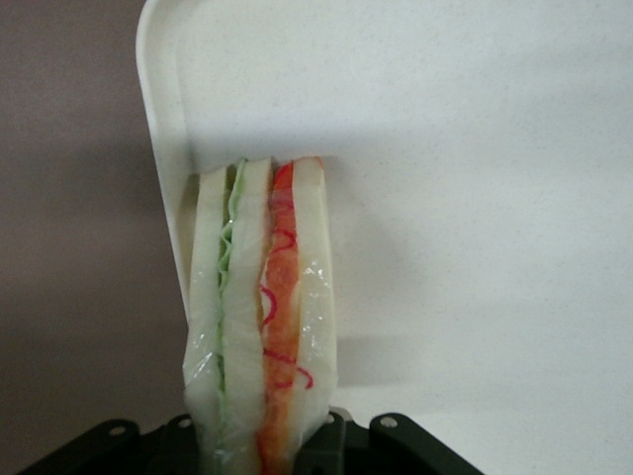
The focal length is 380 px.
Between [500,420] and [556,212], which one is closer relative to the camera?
[556,212]

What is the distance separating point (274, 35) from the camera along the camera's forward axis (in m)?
0.148

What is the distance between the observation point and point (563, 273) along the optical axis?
171mm

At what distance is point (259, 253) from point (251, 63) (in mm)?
81

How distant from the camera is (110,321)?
0.649 ft

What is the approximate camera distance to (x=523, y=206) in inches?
6.39

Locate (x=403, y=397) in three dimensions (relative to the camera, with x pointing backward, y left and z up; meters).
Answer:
(-0.197, -0.043, -0.080)

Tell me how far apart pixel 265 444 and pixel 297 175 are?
86 millimetres

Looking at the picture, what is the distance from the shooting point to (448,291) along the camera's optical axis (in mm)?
177

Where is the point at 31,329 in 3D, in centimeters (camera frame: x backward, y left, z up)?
(-20.3, 15.3, -4.6)

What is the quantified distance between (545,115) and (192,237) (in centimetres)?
15.5

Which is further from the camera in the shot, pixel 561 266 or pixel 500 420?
pixel 500 420

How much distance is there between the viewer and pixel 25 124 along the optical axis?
0.552 ft

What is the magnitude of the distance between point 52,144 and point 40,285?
7.3 centimetres

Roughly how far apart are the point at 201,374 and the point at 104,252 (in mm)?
111

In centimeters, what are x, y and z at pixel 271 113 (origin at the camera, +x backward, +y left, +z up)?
(-15.7, 2.0, 5.3)

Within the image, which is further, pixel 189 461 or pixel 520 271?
pixel 520 271

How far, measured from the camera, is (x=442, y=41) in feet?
0.475

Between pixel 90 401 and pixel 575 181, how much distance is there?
0.268 m

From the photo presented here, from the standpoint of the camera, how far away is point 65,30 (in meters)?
0.155

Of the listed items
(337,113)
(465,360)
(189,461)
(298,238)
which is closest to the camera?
(189,461)

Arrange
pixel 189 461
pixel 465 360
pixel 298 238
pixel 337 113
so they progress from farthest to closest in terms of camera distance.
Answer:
pixel 465 360 > pixel 337 113 > pixel 298 238 > pixel 189 461

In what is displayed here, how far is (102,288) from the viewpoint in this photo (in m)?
0.192
